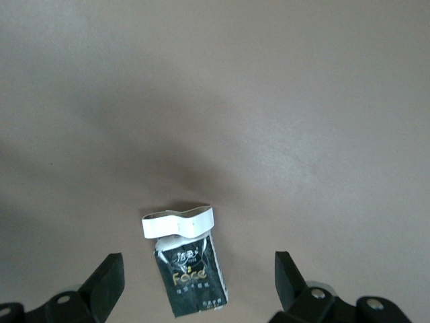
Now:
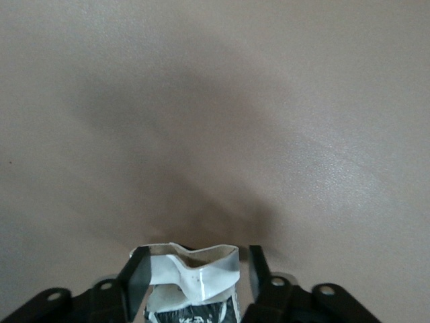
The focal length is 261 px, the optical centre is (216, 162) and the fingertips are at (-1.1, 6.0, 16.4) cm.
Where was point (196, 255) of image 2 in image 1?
[186, 214]
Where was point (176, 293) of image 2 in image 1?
[174, 239]
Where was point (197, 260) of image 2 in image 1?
[187, 216]
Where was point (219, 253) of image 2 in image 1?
[200, 210]
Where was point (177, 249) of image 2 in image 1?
[173, 213]
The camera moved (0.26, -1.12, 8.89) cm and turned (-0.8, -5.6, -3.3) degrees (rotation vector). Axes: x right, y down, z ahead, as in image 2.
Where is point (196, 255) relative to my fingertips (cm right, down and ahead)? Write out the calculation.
Match in image 1: (186, 214)
Lens distortion: small
Corrected for the turn = (186, 214) rotated by (0.8, 5.6, 3.3) degrees = (209, 209)
Disparity in y = 209 - 255 = -46 px
Pixels from centre = 209 - 162 = 47 px
Depth = (focal length * move down - pixels from centre * move ahead) / disparity = (261 * (-1.12) - 47 * 8.89) / (-46) = (-292.32 - 417.83) / (-46) = -710.15 / (-46) = 15.4 cm
Right of the camera = (x - centre x) * depth / focal length = (196 - 216) * 15.4 / 261 = -1.2 cm
Down from the camera = (y - centre y) * depth / focal length = (255 - 162) * 15.4 / 261 = 5.5 cm
Offset = (right, down, depth) - fingertips = (-1.2, 5.5, 15.4) - (-1.1, 6.0, 16.4) = (-0.1, -0.5, -1.0) cm
Between the fingers? yes
